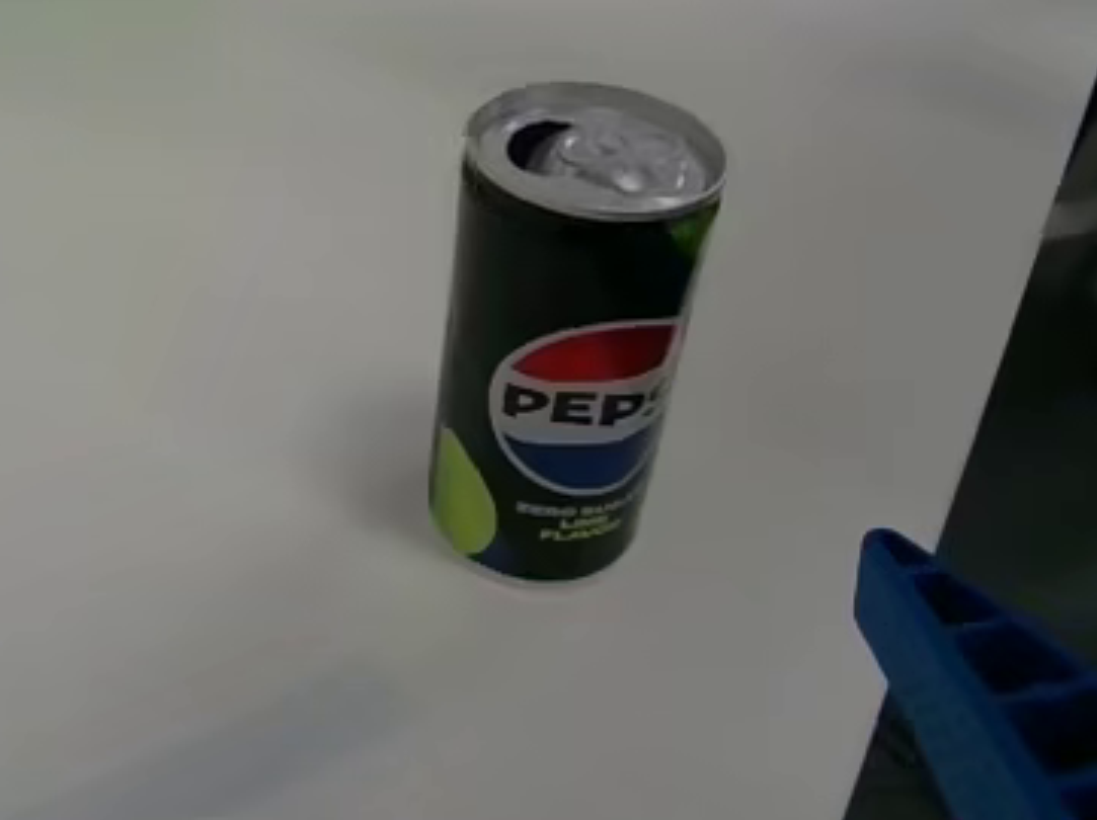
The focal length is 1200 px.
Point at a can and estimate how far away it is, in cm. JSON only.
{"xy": [578, 256], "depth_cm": 22.3}
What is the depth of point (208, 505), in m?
0.286
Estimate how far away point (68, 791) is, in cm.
22.4
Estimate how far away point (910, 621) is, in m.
0.130
